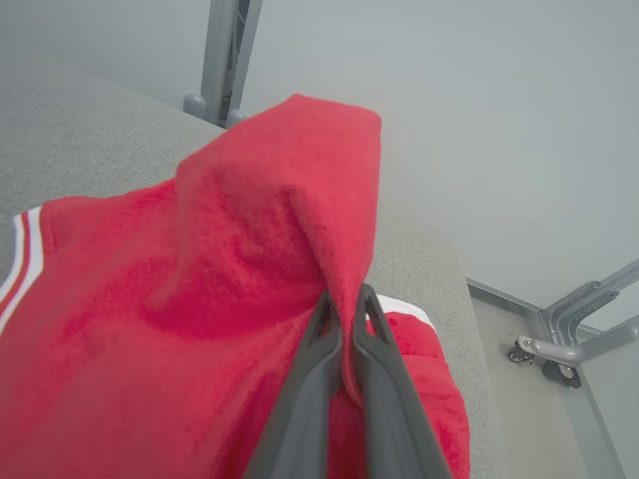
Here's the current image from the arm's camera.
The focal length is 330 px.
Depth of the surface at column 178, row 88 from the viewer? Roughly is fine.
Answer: ~62 cm
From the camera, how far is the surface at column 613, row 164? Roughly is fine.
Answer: ~58 cm
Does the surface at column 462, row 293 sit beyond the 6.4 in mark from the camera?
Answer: Yes
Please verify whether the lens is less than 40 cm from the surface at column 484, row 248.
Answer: No
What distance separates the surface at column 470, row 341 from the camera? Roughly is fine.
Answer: ~30 cm
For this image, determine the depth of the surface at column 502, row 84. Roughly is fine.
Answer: ~53 cm
